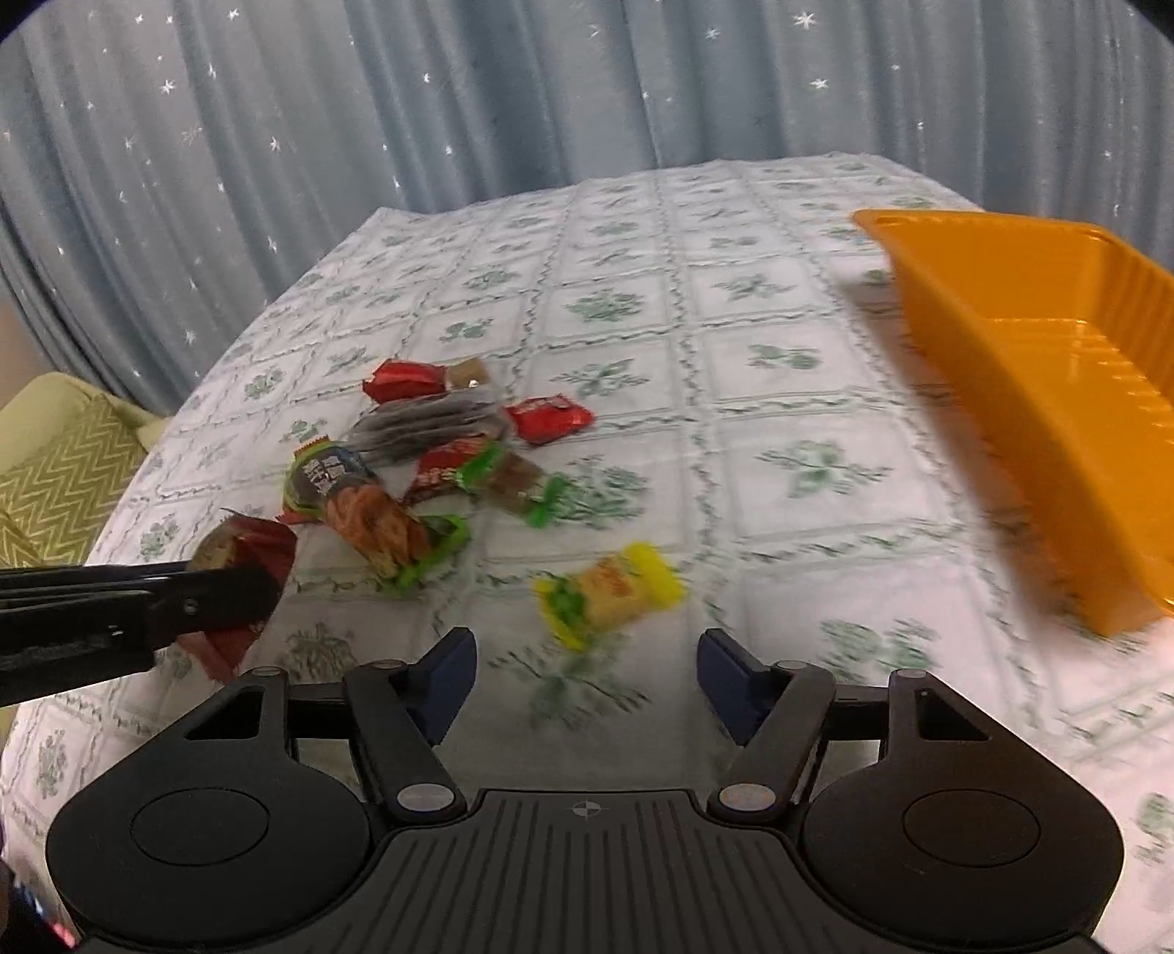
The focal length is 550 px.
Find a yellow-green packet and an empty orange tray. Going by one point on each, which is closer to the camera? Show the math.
Yellow-green packet: at (608, 591), depth ~ 18.1 cm
Empty orange tray: at (1041, 410), depth ~ 12.1 cm
Compare the depths: 12.1 < 18.1
Closer: empty orange tray
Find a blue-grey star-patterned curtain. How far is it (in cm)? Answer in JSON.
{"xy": [366, 110], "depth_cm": 61.9}
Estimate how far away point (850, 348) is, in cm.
26.5
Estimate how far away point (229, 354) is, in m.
0.503
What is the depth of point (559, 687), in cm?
17.1
